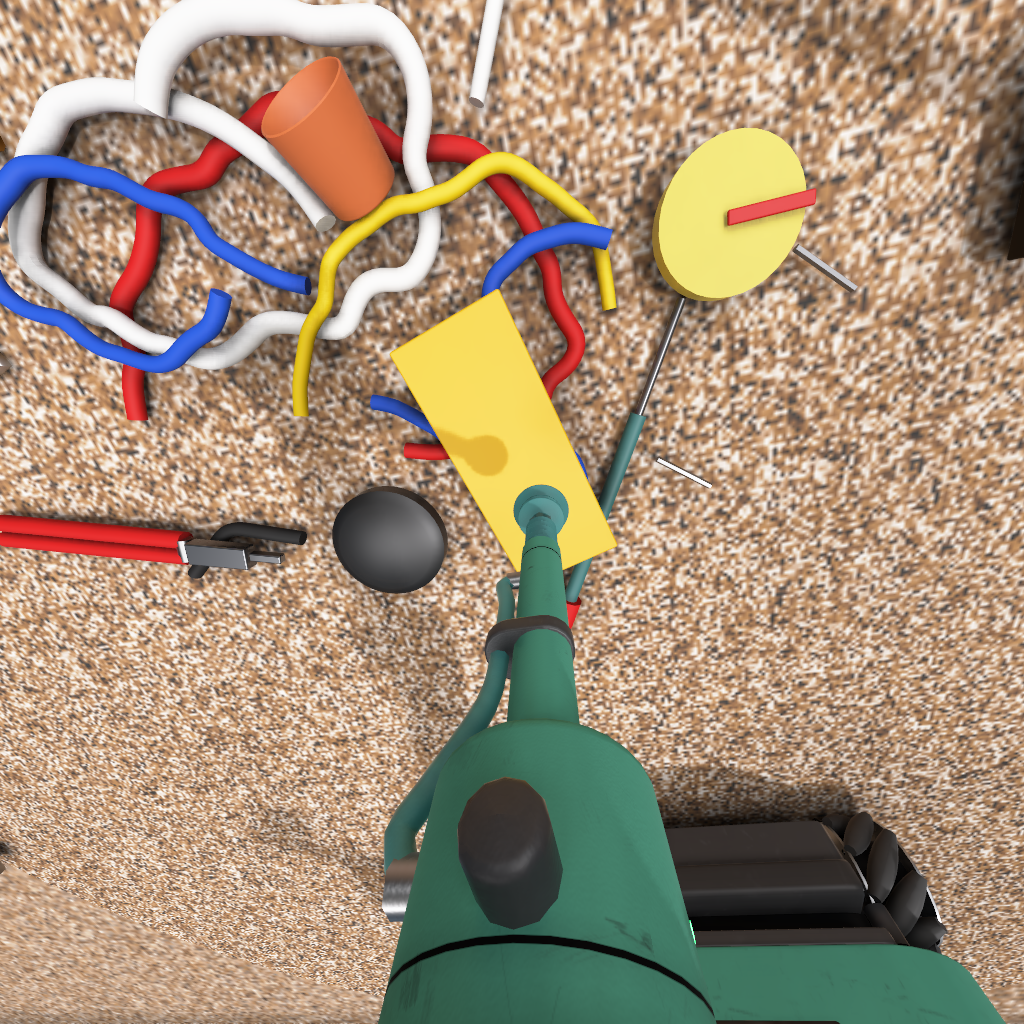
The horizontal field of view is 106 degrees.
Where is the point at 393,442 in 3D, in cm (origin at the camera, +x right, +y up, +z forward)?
(-12.2, 7.2, 39.8)

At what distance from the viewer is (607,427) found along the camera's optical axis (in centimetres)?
38.0

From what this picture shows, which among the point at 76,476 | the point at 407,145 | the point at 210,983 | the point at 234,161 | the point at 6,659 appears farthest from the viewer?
the point at 210,983

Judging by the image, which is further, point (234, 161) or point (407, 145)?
point (234, 161)

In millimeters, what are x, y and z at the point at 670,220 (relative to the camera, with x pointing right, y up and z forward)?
(119, 218, 289)

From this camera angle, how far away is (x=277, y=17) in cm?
25.1

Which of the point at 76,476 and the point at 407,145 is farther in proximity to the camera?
the point at 76,476

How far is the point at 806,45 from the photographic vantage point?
0.901ft

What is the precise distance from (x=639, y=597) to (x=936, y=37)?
1.600 ft

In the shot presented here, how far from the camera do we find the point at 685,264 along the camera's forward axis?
29.9 centimetres

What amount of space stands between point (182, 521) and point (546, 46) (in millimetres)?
562

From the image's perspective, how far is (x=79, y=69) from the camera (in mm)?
304

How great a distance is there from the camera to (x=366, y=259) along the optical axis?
1.115 ft

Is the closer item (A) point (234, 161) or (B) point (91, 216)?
(A) point (234, 161)

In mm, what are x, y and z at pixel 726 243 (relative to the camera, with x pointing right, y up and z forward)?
(162, 203, 292)

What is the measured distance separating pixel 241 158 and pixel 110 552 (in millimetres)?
428

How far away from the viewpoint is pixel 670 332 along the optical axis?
33.7 centimetres

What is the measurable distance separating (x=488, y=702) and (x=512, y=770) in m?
0.040

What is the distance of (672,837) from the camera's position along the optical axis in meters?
0.529

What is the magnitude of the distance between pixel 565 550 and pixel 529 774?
0.277 m

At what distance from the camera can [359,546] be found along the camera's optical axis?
416 mm

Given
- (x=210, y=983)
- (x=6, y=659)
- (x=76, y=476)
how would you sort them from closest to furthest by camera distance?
(x=76, y=476)
(x=6, y=659)
(x=210, y=983)

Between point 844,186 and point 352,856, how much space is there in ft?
3.519
